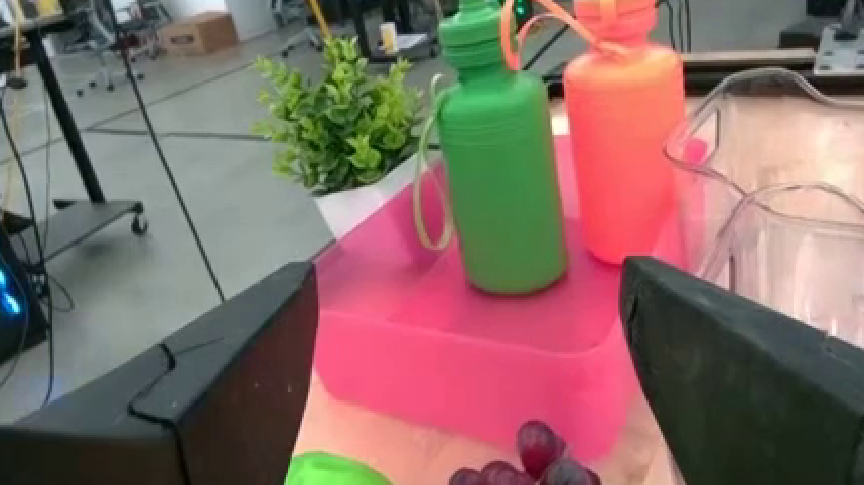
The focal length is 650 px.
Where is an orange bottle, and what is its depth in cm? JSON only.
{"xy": [623, 81], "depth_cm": 38.4}
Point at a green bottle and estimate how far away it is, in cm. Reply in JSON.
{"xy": [488, 111], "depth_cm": 38.0}
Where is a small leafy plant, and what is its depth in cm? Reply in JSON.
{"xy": [345, 117], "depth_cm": 45.1}
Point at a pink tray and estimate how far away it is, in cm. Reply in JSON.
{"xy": [470, 361], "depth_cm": 29.5}
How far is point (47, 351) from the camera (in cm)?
207.3
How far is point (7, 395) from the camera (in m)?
1.894
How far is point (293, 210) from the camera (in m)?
2.587
